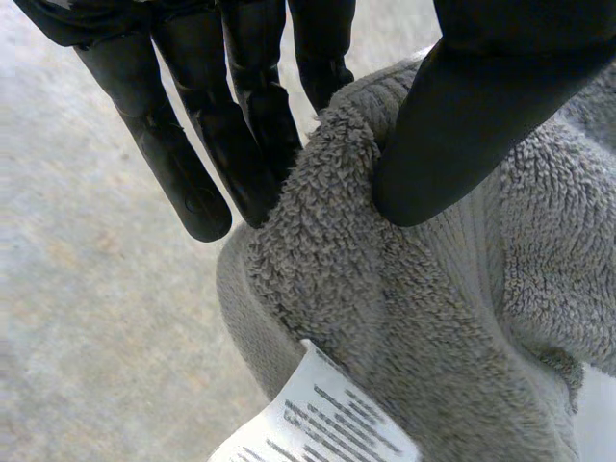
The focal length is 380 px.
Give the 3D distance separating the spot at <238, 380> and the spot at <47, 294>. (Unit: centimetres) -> about 32.7 cm
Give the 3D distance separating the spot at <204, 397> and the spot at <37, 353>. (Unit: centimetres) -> about 25.8 cm
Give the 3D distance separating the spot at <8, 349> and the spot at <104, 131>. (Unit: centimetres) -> about 35.2 cm
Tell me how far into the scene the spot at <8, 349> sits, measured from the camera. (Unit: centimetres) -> about 53.8 cm
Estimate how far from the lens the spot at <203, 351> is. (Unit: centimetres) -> about 63.2 cm
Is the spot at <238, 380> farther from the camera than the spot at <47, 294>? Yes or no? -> yes
